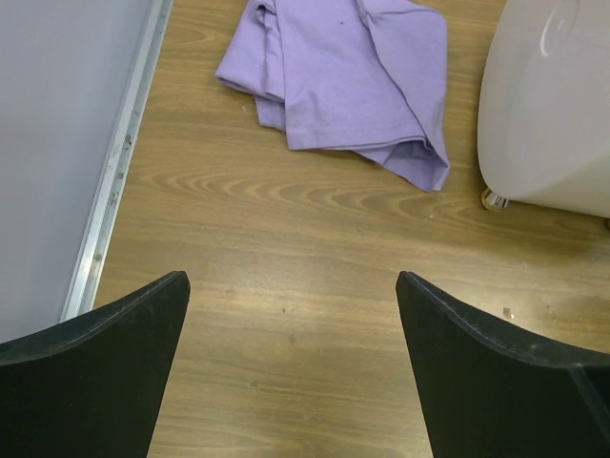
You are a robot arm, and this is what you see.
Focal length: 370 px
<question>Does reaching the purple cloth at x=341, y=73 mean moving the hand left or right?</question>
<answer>right</answer>
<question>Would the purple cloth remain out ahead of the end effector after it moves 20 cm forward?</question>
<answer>yes</answer>
